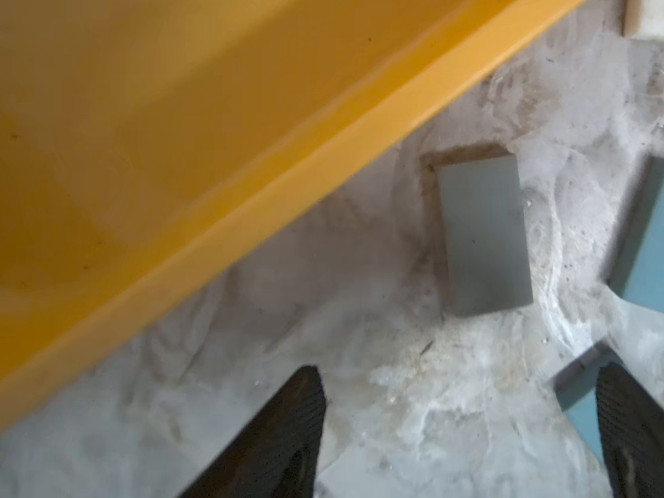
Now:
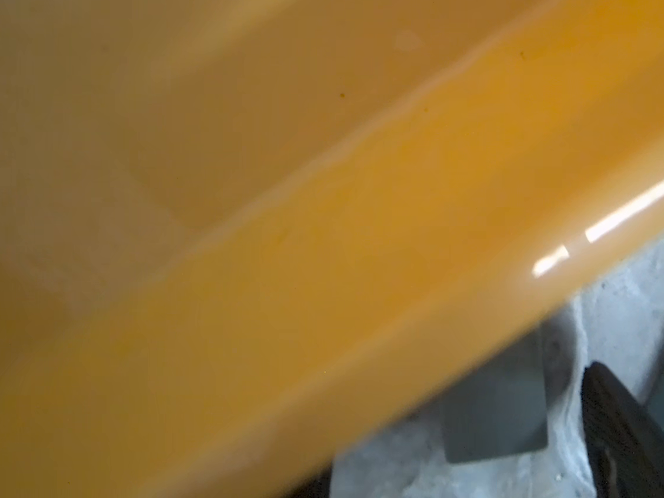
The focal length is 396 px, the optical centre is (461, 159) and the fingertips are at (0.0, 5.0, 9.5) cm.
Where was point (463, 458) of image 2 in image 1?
[467, 313]
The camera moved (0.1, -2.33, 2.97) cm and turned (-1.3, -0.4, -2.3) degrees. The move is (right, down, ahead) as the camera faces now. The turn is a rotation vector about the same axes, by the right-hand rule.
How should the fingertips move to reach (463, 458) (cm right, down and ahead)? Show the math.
In image 1: (467, 313)
Lens distortion: small
With the camera's turn undone = (467, 313) rotated by (1.3, 0.4, 2.3) degrees = (464, 303)
Shift in y = 303 − 458 = -155 px
Pixels from centre = 303 − 159 = 144 px
Depth = (focal length × move down − pixels from centre × move ahead) ÷ shift = (396 × (-2.33) − 144 × 2.97) ÷ (-155) = (-922.68 − 427.68) ÷ (-155) = -1350.36 ÷ (-155) = 8.7 cm
Right of the camera ≈ 0.0 cm
Down from the camera ≈ 6.1 cm
From the fingertips = (right, down, depth) − fingertips = (0.0, 6.1, 8.7) − (0.0, 5.0, 9.5) = (0.0, 1.1, -0.8) cm
Would the fingertips close on that exact spot? yes
